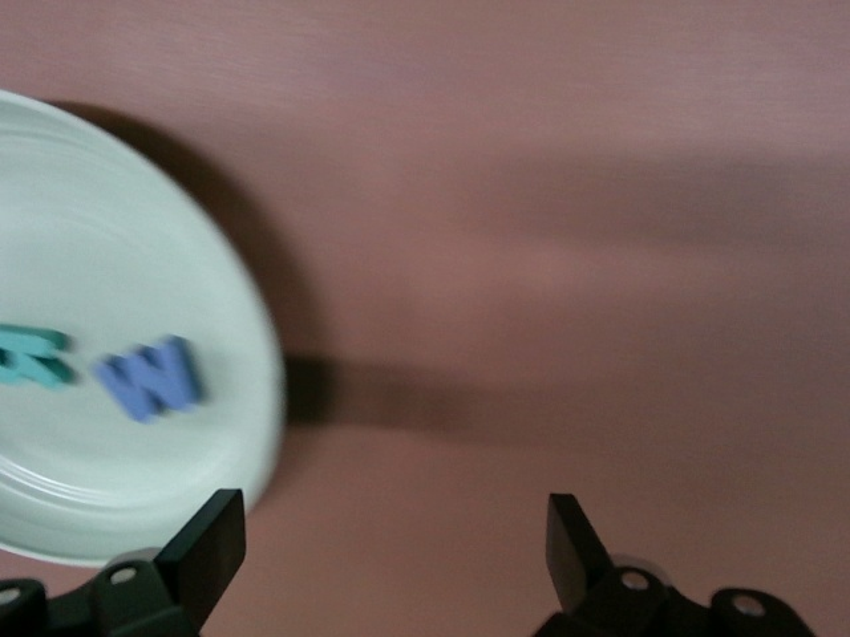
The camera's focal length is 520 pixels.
To bring the jaws onto the mint green plate at x=113, y=262 vertically in the wrist view, the gripper should travel 3in up.
Depth-wise, along the approach, the mint green plate at x=113, y=262 lies in front of the fingers by 2in.
The side offset from the fingertips to the mint green plate at x=113, y=262 works out to 5in to the left.
